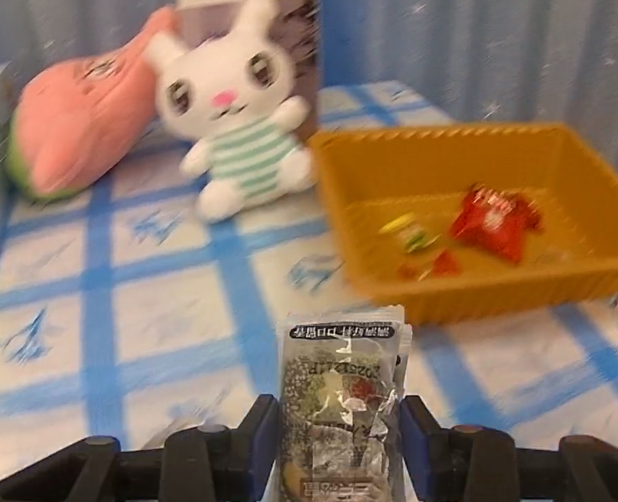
the surface at (x=268, y=210) z distance from camera - 0.483 m
the surface at (x=496, y=461)-to-surface at (x=515, y=300) depth gap - 0.275 m
which nearer the surface at (x=334, y=435) vs the surface at (x=547, y=308) - The surface at (x=334, y=435)
depth at the surface at (x=162, y=76) - 0.438 m
the surface at (x=190, y=271) distance from viewpoint - 0.421 m
real distance the surface at (x=515, y=300) to the surface at (x=496, y=461) - 0.300 m
